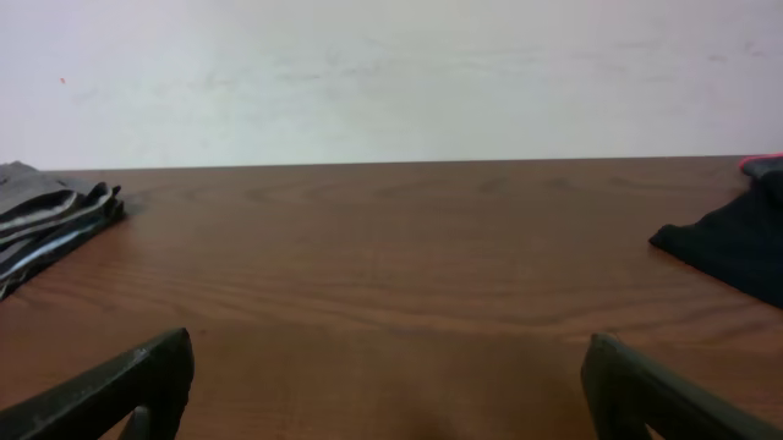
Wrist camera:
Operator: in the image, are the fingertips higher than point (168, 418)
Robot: Yes
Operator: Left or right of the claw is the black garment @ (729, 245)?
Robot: Right
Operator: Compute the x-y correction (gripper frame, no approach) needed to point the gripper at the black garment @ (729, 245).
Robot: Right 0.313 m, down 0.101 m
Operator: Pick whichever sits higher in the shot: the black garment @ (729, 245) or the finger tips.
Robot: The black garment @ (729, 245)
